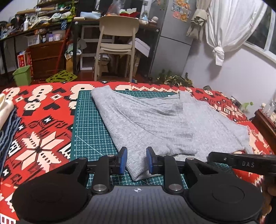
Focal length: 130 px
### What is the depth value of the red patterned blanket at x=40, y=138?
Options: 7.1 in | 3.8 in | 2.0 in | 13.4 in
7.1 in

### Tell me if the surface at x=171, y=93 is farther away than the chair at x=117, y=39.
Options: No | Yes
No

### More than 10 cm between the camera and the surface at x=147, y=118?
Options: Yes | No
Yes

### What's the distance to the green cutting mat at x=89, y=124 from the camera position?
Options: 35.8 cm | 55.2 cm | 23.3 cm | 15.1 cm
23.3 cm

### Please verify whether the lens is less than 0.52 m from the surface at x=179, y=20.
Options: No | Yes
No

